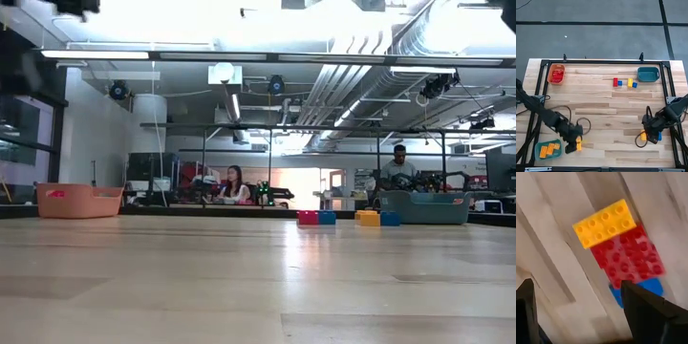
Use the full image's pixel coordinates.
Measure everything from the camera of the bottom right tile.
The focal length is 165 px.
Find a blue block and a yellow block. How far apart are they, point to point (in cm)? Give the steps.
Blue block: at (653, 286), depth ≈ 20.3 cm
Yellow block: at (604, 224), depth ≈ 18.0 cm
Gap in the image plane ≈ 9.6 cm
Depth gap = 20.3 - 18.0 = 2.3 cm
Distance = √(gap in the image plane² + depth gap²) = √(9.6² + 2.3²) = 9.9 cm
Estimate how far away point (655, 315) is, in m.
0.07
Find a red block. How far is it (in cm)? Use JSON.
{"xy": [630, 254], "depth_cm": 18.7}
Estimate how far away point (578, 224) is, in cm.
18.8
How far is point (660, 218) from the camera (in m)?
0.18
